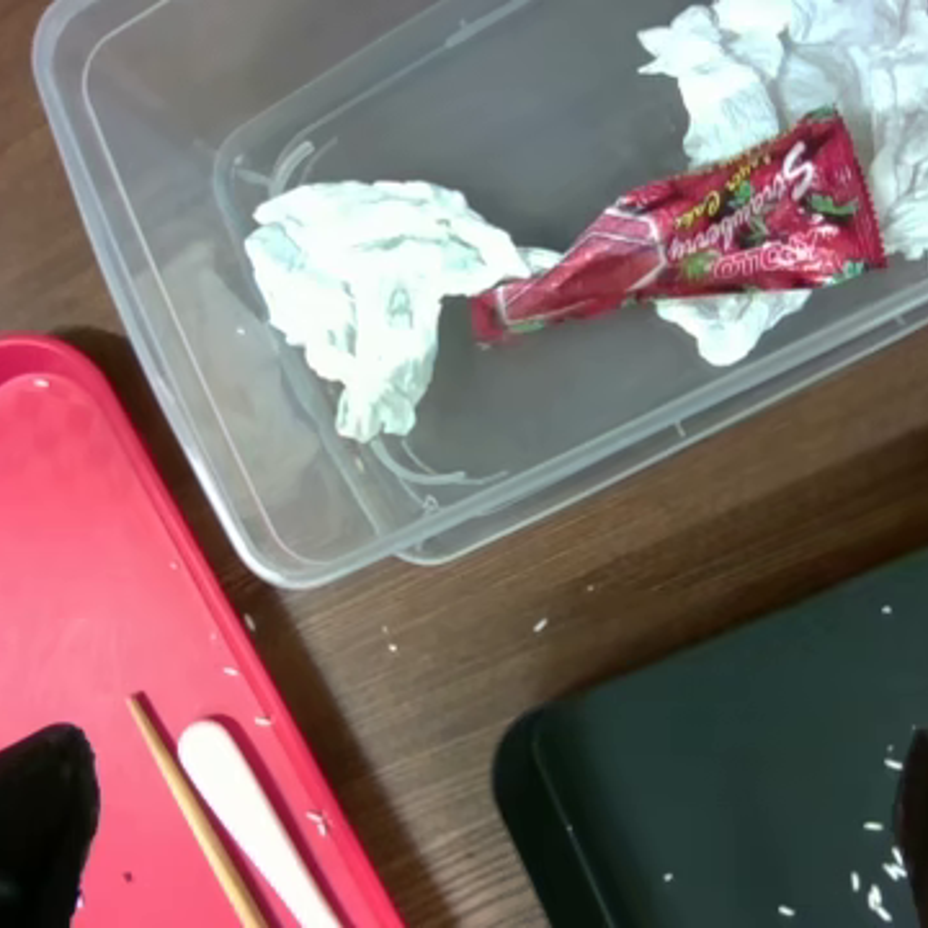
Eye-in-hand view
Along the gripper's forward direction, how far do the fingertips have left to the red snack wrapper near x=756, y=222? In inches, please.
8.1in.
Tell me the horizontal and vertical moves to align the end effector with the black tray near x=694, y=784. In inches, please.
Right: 2.8in; down: 6.2in.
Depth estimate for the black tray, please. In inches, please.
11.8in.
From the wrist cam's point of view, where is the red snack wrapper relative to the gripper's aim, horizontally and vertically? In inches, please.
Right: 3.3in; up: 1.1in.
